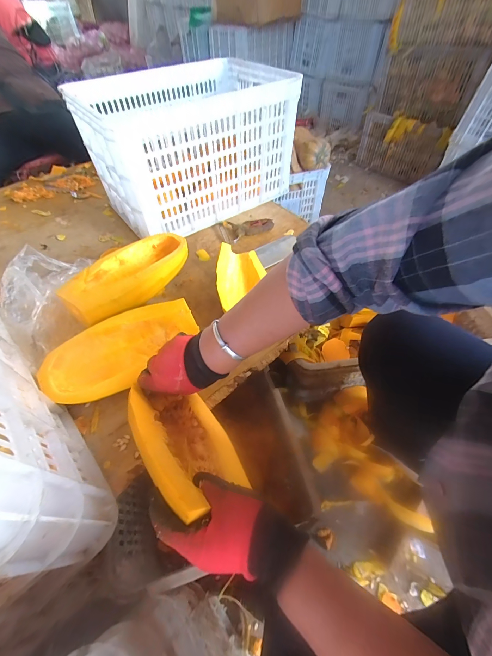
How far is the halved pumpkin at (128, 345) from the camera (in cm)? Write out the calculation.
Edges: (41, 390), (192, 314)
Physical span ≈ 31.4 cm
Span in pixels = √((192 - 41)² + (390 - 314)²) = 169 px
Focal length ≈ 270 px
Depth = focal length × physical span / span in pixels = 270 × 31.4 / 169 = 50.2 cm
